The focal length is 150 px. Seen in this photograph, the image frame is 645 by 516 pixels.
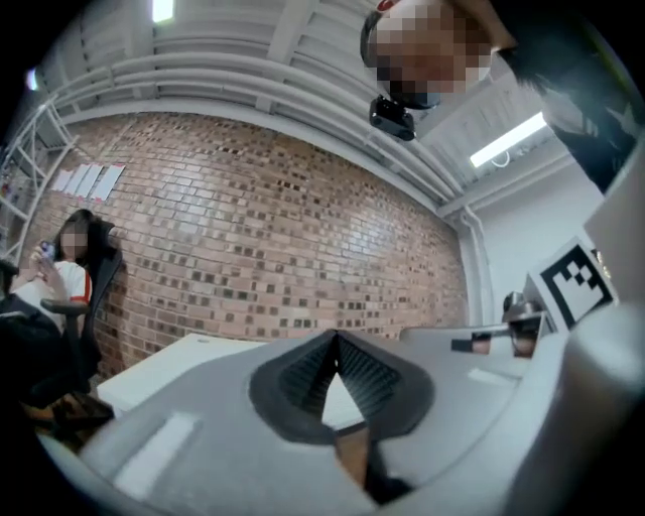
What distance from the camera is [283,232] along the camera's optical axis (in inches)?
33.93

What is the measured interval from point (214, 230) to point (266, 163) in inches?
23.14

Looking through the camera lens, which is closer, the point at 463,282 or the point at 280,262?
the point at 280,262

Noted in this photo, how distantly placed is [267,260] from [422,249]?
153.7cm

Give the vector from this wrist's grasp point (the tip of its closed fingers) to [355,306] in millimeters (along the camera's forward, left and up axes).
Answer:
(835, -169, -286)

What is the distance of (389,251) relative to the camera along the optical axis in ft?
4.021

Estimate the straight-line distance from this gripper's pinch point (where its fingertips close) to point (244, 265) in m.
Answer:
0.752

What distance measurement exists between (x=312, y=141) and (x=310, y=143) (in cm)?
4.1

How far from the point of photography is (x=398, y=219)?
1.416 m

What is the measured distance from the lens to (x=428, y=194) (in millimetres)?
2032

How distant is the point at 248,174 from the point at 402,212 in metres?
1.462

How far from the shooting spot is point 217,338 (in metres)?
0.550

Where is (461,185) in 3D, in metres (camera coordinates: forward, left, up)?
(1.914, -2.231, 1.160)

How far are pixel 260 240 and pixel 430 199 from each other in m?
2.440

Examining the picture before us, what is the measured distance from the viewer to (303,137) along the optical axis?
44.98 inches

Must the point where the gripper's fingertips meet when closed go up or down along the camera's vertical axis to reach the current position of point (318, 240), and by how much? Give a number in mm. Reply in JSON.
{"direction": "up", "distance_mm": 146}

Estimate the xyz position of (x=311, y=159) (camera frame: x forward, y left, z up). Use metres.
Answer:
(1.110, 0.132, 0.778)

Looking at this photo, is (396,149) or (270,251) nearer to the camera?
(270,251)

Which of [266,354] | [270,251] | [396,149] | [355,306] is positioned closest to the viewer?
[266,354]

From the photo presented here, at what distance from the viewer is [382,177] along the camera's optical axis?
1.492m

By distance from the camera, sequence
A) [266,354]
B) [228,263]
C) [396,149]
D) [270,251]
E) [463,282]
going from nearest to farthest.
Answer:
[266,354]
[228,263]
[270,251]
[396,149]
[463,282]

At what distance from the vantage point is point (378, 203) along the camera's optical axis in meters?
1.330

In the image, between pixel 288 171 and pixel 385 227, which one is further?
pixel 385 227

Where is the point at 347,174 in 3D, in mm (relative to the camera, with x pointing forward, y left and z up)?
(1243, -169, 711)

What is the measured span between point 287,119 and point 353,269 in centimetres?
151.4

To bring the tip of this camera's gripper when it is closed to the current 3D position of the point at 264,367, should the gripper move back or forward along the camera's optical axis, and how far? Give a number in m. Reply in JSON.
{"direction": "back", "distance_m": 0.052}

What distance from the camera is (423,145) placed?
48.29 inches
